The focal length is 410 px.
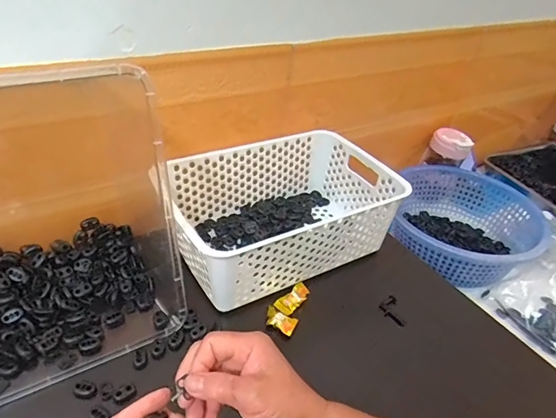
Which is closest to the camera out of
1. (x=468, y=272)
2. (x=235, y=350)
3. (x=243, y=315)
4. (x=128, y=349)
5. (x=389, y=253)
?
(x=235, y=350)

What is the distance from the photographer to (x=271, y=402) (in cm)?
30.8

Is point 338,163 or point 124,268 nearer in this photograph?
point 124,268

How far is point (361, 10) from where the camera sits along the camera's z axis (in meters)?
1.059

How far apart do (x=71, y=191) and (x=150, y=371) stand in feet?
0.780

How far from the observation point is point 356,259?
592 mm

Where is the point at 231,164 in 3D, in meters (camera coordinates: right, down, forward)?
(-0.069, -0.066, 0.616)

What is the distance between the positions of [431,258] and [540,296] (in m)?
0.210

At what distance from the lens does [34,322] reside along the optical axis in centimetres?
44.7

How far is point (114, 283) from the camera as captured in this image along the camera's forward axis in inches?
19.74

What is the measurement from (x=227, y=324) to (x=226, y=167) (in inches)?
9.20

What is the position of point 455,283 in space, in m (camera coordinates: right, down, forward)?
(0.302, 0.126, 0.702)

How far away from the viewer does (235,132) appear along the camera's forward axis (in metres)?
0.610

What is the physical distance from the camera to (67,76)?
1.051 feet

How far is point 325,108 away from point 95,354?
19.19 inches

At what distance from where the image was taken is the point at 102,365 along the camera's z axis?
43.6 centimetres

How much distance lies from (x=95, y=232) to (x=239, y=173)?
21.9 cm

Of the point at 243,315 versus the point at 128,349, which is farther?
the point at 243,315

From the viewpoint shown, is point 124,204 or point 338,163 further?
point 338,163

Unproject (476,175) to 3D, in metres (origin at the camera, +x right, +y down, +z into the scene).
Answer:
(0.388, -0.066, 0.807)

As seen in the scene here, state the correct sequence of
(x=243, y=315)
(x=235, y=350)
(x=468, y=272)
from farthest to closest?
(x=468, y=272) > (x=243, y=315) > (x=235, y=350)

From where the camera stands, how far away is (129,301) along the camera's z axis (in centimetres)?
49.4

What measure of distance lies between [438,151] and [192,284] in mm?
575
